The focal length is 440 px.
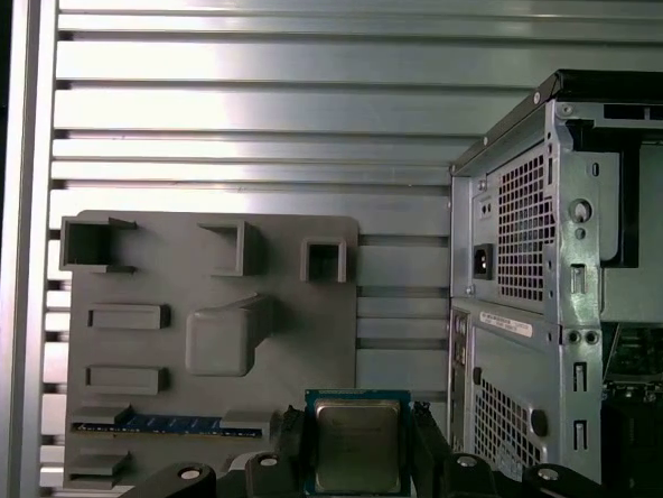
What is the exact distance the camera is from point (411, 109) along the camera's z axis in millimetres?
349

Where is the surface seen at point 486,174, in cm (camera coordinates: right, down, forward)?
(10.6, -5.1, 30.1)

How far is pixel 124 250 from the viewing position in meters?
0.34

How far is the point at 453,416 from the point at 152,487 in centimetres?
26.3

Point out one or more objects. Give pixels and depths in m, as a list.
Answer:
- cpu (358, 444): 0.149 m

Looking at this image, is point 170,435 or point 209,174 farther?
point 209,174

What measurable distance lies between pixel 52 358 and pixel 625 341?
17.20 inches

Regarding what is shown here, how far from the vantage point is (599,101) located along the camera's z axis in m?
0.18

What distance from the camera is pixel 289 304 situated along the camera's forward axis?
337 millimetres

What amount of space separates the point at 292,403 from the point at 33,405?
204 mm

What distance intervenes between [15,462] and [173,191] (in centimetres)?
24.4

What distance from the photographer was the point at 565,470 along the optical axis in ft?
0.34

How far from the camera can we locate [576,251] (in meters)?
0.17

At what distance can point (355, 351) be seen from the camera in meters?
0.34

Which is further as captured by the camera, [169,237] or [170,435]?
[169,237]

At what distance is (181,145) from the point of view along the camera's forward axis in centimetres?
35.0

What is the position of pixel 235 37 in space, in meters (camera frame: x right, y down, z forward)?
(-0.076, -0.168, 0.353)
